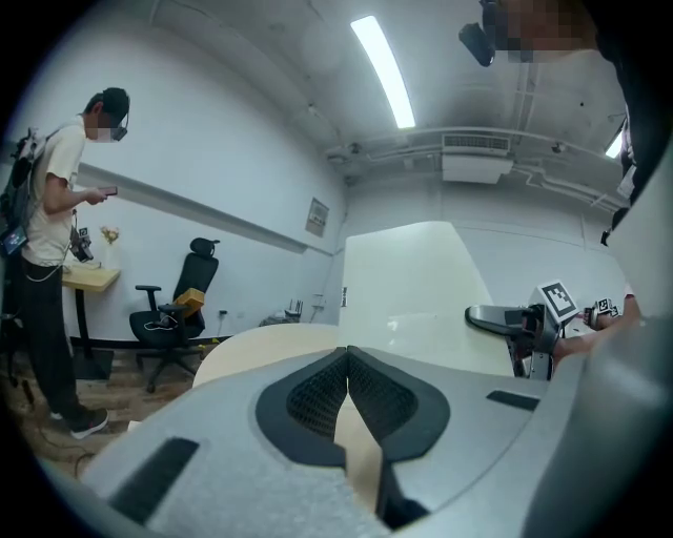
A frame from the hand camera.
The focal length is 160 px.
distance from camera to the spot at pixel [448, 204]: 2.12m
camera depth of the spot at pixel [435, 348]: 0.18m
the spot at pixel [222, 150] or the spot at pixel [412, 322] in front: the spot at pixel [412, 322]
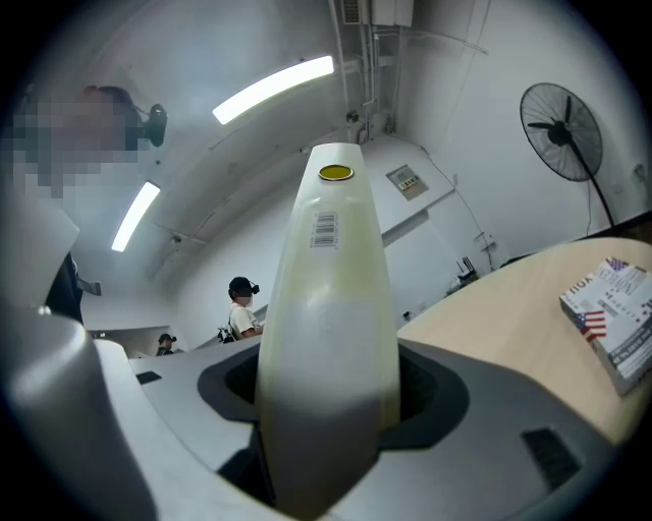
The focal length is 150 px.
distance from camera to the spot at pixel [445, 340]: 0.40m
camera depth of the spot at pixel [450, 139]: 1.40m
the spot at pixel [211, 238] or the spot at pixel [433, 279] in front: the spot at pixel [433, 279]
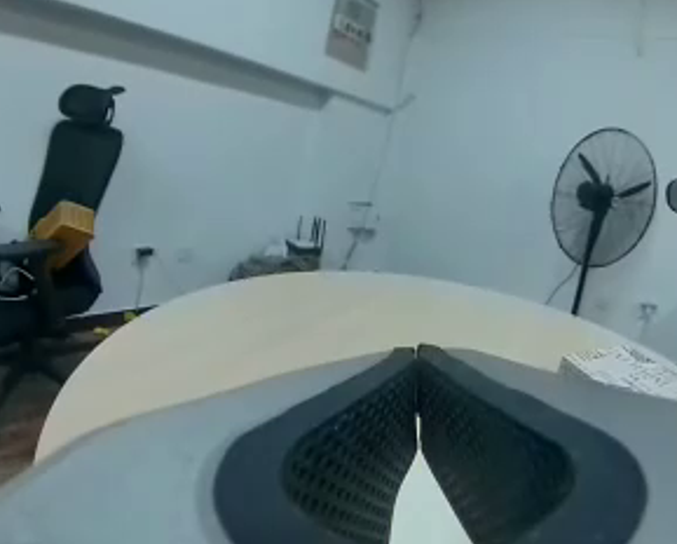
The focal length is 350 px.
distance from camera to the spot at pixel [263, 240]: 2.27m
camera depth of the spot at pixel [617, 64]: 1.50m
the spot at pixel [523, 249] or the spot at pixel [183, 202] in front: the spot at pixel [183, 202]
